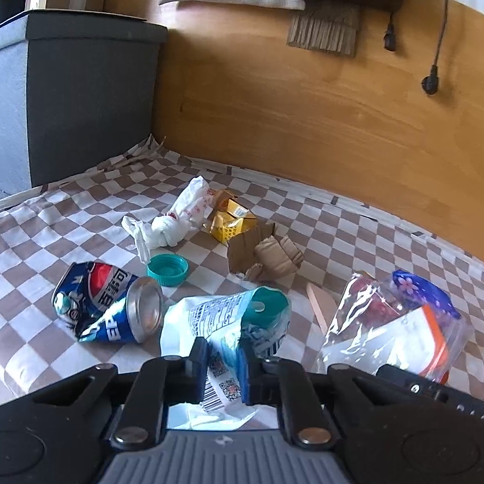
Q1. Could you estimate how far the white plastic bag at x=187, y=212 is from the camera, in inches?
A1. 17.3 in

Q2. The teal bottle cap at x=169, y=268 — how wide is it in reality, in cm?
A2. 5.1 cm

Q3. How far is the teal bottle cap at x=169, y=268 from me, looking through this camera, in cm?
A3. 38.5 cm

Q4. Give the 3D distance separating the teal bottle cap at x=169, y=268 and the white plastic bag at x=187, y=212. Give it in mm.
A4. 99 mm

